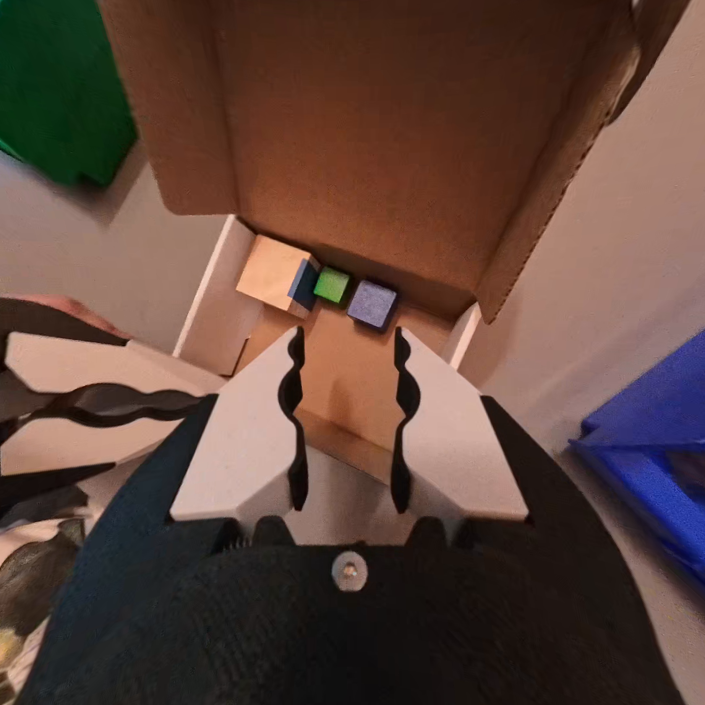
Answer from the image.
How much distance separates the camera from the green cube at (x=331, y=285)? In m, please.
0.205 meters
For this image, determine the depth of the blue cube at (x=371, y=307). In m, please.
0.196 meters
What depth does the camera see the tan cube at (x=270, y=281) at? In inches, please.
7.6 inches
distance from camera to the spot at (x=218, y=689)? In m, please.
0.038 meters
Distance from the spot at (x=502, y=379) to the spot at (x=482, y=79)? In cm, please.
15.4 centimeters
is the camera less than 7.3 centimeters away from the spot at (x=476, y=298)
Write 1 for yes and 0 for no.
0
